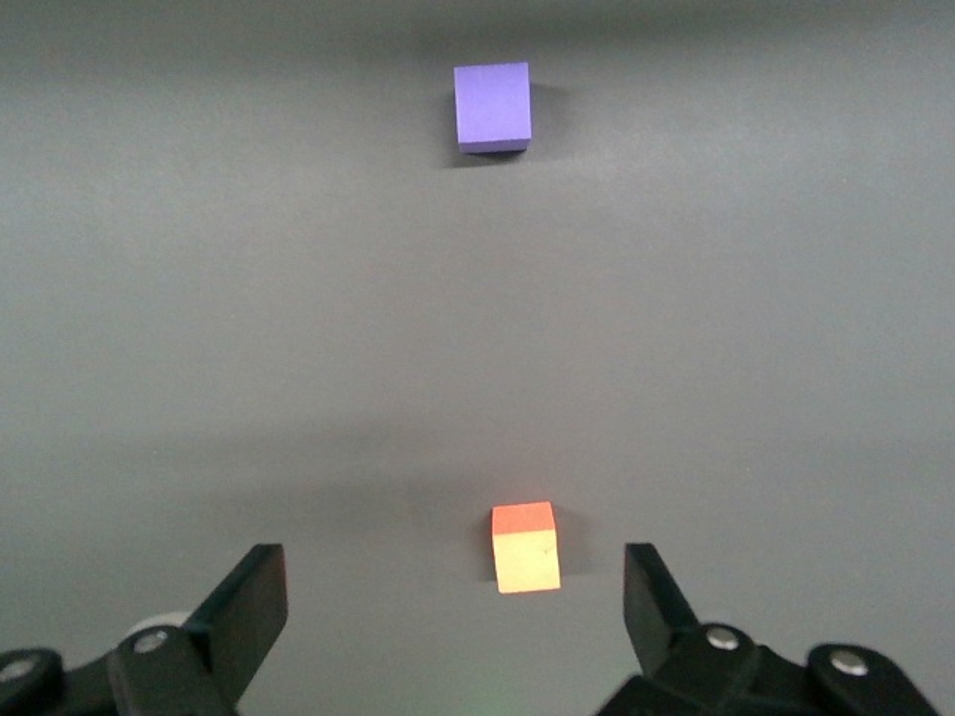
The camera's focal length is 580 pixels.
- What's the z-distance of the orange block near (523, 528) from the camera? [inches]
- 22.0 in
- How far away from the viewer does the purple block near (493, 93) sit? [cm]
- 47.2 cm
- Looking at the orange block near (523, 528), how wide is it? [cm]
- 5.9 cm
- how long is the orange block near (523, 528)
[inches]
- 3.3 in
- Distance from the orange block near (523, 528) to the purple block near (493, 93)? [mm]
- 393 mm
